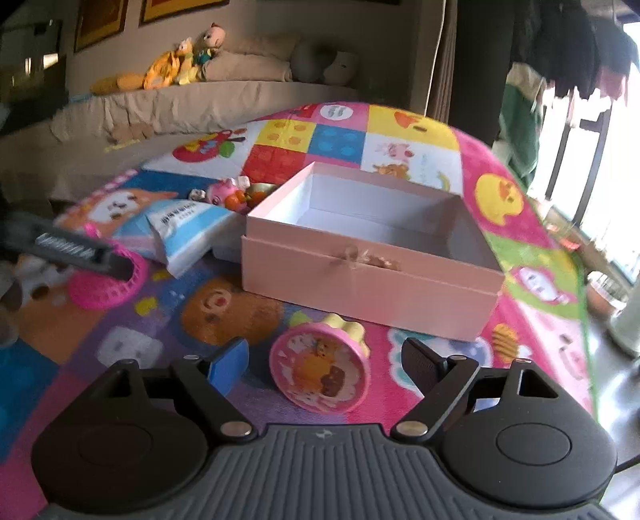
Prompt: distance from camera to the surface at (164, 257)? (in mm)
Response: 243 millimeters

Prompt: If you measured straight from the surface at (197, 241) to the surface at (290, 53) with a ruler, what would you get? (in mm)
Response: 1315 millimeters

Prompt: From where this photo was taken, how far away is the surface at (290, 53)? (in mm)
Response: 1119 millimeters

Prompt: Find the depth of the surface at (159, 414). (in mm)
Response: 56 millimeters

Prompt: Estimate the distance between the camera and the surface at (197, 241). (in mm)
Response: 246 millimeters

